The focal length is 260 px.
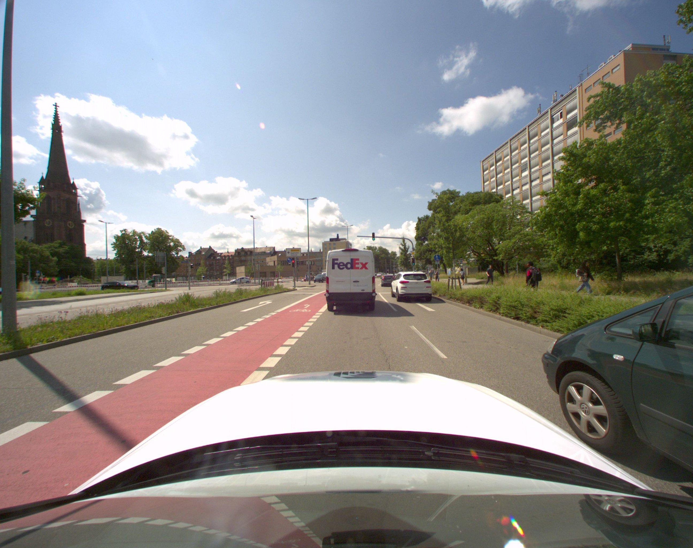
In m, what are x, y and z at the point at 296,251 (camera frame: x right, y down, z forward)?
(-6.17, -2.37, 29.29)

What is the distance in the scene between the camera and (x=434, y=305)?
12094mm

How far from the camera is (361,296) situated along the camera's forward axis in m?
9.85

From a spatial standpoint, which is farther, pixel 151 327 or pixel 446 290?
pixel 446 290

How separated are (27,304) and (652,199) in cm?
3411

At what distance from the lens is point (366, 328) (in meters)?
7.41

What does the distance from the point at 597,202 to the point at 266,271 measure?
71231 millimetres

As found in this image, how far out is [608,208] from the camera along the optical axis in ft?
39.9

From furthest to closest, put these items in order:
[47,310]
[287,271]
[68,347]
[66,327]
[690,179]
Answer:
[287,271], [47,310], [690,179], [66,327], [68,347]

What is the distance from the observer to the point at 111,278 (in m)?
57.2

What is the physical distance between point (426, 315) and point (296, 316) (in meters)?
4.78

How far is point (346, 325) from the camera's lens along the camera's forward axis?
25.2 ft

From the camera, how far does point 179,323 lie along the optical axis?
8.23m

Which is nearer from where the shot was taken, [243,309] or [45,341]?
[45,341]

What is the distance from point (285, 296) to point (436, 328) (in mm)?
13043

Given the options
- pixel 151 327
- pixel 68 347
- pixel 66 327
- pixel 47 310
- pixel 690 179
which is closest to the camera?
pixel 68 347

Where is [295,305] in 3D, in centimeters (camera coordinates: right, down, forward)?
(-271, 161, 1262)

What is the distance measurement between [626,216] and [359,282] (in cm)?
1366

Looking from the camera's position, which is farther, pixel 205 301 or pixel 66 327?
pixel 205 301

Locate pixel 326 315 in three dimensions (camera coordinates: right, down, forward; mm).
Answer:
(-947, 1589, 9826)

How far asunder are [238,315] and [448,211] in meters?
12.4

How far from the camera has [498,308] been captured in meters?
9.17

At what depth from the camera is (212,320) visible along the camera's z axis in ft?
29.3
